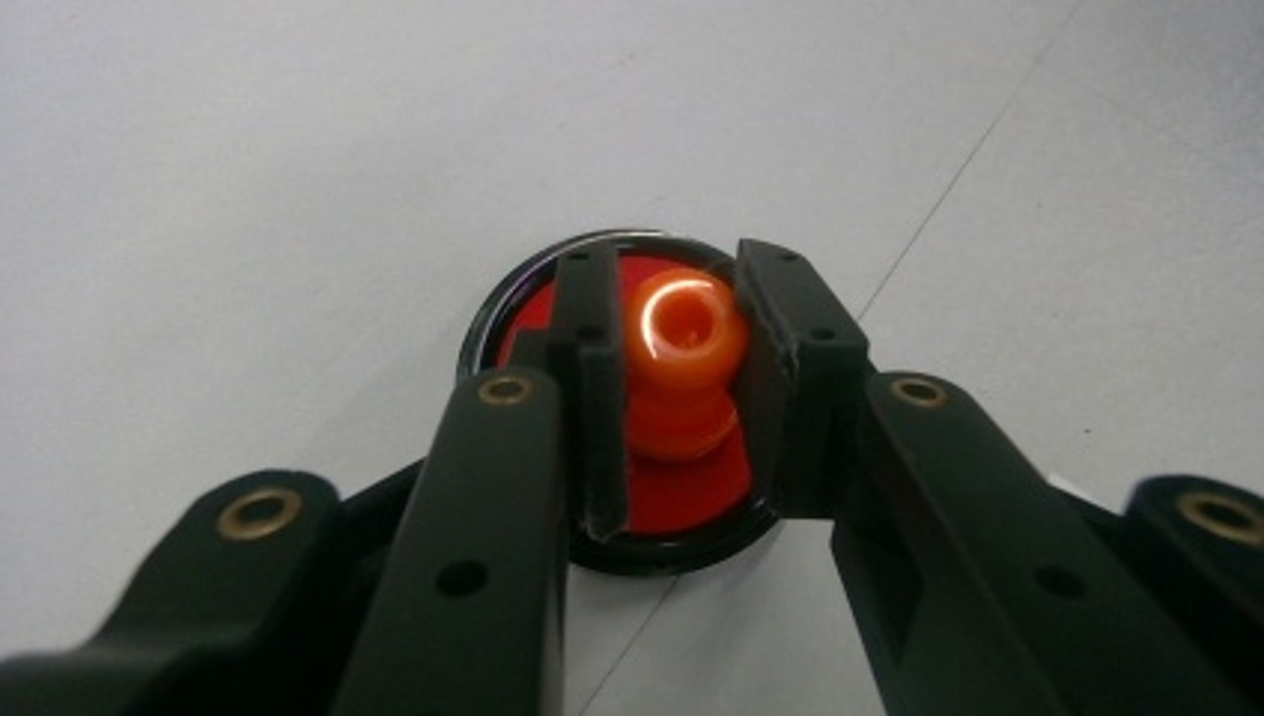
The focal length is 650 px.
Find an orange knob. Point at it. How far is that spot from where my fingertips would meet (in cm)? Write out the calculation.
Where the fingertips would meet: at (660, 330), depth: about 10.8 cm
Orange knob: at (681, 320), depth: about 10.3 cm
Forward = object depth - fingertip depth = 10.3 - 10.8 = -0.5 cm
Right of the fingertips: about 0.3 cm
Down from the fingertips: about -0.1 cm
Total distance = sqrt(forward^2 + right^2 + down^2) = sqrt((-0.5)^2 + 0.3^2 + (-0.1)^2) = 0.6 cm
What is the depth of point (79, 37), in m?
0.154
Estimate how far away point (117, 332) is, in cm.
12.7
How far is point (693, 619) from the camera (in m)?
0.117
